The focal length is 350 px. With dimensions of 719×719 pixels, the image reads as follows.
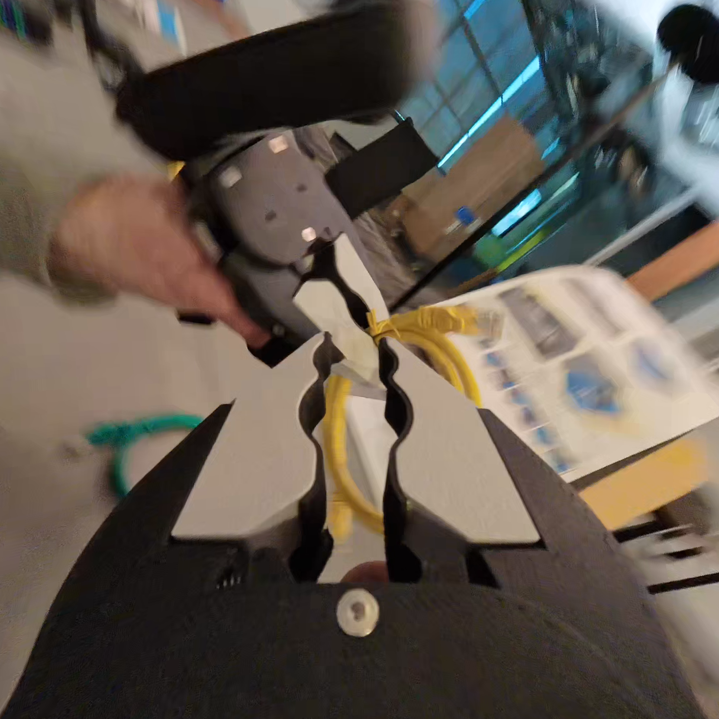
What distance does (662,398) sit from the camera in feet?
1.495

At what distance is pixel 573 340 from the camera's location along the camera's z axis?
0.494 meters

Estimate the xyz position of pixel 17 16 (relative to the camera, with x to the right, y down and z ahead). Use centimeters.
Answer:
(-46.6, -46.6, 49.0)

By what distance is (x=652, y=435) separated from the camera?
425 mm

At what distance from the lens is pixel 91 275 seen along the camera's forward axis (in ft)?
0.567

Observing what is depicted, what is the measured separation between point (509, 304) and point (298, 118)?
0.470m

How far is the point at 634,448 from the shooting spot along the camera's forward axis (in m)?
0.417

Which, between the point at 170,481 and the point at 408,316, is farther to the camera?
the point at 408,316

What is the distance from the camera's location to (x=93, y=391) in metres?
0.299

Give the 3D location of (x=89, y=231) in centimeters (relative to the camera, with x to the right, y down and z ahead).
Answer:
(-12.2, -5.8, 16.0)

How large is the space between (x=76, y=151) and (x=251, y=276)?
11.0 centimetres

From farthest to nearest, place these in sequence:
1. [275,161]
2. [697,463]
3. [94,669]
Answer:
1. [697,463]
2. [275,161]
3. [94,669]

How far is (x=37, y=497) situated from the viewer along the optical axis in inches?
9.17

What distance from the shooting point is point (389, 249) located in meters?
3.944

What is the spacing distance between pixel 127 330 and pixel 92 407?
96mm

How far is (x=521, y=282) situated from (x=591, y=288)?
0.126 meters

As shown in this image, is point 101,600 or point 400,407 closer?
point 101,600

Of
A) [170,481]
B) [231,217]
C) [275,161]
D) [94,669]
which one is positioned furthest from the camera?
[275,161]

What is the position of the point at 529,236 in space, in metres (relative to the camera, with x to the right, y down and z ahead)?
(2.091, -1.511, 4.380)

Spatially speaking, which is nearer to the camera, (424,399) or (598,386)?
(424,399)

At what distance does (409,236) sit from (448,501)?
4344mm

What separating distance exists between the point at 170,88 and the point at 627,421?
0.533 meters

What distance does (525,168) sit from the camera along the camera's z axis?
3557 mm
